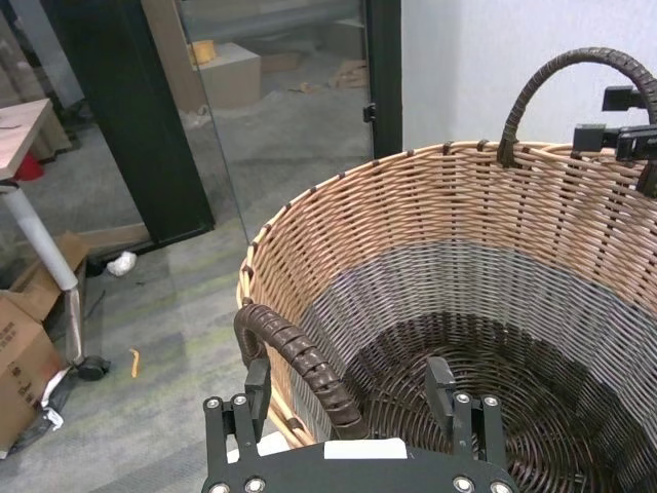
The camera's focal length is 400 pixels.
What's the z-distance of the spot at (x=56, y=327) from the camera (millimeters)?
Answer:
I'd estimate 1453 mm.
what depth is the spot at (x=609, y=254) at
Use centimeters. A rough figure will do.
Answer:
36 cm or so.
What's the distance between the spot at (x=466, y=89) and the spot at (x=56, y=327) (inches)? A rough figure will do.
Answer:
The distance is about 70 in.
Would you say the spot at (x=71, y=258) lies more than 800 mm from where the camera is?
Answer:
Yes.
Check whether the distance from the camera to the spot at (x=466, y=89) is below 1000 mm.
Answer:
No.
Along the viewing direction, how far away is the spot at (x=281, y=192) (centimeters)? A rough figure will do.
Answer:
Roughly 167 cm.
